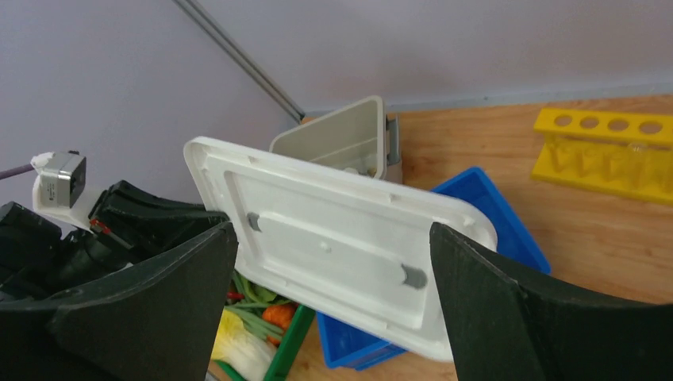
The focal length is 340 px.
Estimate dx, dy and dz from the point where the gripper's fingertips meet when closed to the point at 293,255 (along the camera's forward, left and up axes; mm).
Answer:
(247, 40, -59)

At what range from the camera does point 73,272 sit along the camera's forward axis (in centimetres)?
35.4

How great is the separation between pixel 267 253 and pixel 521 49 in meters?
0.544

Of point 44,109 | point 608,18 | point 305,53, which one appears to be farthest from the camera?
point 305,53

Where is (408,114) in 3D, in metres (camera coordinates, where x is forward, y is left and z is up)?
(0.802, -0.177, 0.174)

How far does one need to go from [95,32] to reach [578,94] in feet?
3.066

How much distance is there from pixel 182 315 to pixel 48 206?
0.315 metres

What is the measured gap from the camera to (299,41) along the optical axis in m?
0.793

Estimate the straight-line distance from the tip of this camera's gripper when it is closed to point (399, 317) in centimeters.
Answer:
25.4

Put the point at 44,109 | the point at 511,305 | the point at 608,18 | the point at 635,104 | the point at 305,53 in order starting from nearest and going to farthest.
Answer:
the point at 511,305 < the point at 608,18 < the point at 635,104 < the point at 44,109 < the point at 305,53

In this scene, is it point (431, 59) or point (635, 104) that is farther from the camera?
point (431, 59)

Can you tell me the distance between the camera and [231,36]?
0.876 meters

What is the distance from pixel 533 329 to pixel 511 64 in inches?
26.42

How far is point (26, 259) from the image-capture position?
0.339 m

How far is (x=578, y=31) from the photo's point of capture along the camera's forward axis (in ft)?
1.708

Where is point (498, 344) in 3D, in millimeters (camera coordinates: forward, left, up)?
(85, -42, -39)

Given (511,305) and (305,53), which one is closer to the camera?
(511,305)

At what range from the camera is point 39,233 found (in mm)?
347

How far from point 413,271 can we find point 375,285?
0.183 feet

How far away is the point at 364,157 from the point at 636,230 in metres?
0.497

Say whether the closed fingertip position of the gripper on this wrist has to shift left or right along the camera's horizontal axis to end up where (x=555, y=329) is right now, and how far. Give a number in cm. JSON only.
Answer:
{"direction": "right", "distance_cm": 4.7}

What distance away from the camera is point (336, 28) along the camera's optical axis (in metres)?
0.714

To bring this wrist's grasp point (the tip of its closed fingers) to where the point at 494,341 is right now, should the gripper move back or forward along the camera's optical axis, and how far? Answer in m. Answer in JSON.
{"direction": "back", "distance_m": 0.062}

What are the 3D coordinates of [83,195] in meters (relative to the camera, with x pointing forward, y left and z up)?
(0.338, 0.250, -0.007)

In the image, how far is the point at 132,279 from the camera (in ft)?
0.269

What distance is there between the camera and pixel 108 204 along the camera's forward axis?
0.351 m

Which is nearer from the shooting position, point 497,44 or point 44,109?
point 497,44
